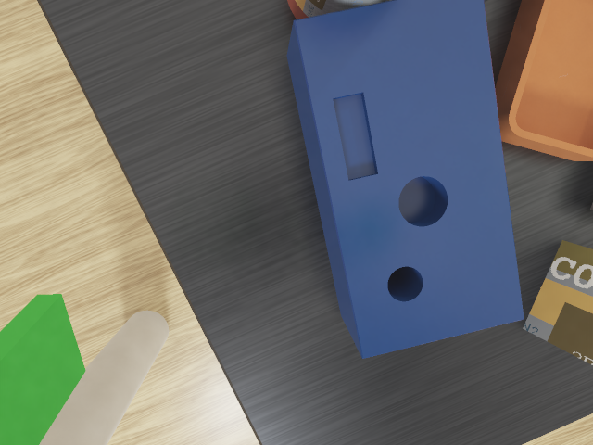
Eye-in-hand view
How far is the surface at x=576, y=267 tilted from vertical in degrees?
26°
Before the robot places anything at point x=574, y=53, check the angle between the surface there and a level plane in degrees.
0°
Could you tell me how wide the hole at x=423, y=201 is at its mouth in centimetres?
2.0 centimeters
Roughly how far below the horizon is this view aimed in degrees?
80°
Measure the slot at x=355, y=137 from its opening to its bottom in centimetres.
0.4 centimeters
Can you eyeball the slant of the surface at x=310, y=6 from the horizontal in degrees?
90°
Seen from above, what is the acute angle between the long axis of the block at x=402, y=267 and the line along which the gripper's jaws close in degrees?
78°
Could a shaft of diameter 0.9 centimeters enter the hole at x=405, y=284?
Yes
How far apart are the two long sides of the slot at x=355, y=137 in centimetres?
1.2 centimeters
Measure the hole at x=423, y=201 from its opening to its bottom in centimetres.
1.2 centimeters
